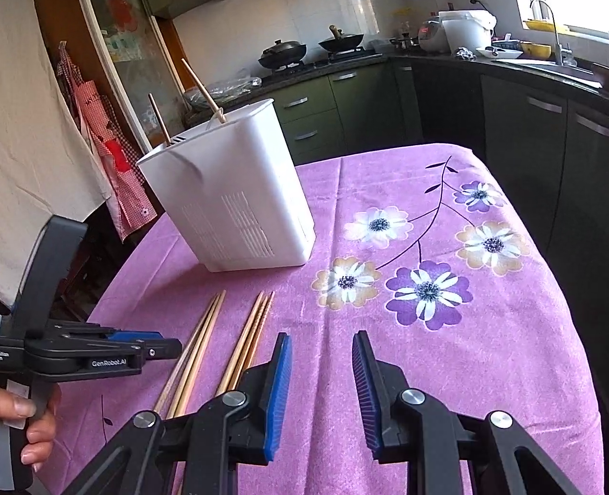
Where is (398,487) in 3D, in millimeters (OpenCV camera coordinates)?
(53, 136, 121)

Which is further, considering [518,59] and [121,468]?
[518,59]

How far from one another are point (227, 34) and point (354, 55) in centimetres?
95.7

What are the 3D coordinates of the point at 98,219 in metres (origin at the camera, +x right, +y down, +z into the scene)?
(-1.523, -0.237, 1.797)

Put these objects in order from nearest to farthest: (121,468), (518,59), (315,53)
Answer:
(121,468), (518,59), (315,53)

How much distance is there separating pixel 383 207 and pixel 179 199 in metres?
0.225

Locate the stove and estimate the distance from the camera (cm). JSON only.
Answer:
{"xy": [317, 64], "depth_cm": 162.1}

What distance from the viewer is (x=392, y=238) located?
28.9 cm

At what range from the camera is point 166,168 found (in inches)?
9.79

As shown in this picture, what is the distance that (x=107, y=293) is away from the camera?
16.21 inches

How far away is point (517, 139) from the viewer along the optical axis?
705 mm

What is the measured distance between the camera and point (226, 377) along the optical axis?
0.221m

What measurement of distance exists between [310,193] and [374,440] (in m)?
0.379

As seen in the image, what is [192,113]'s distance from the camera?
5.458 feet

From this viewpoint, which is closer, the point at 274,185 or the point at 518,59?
the point at 274,185

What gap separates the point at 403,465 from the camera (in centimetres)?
13.1

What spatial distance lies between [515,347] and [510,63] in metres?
0.992

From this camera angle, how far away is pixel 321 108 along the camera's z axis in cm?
165.3
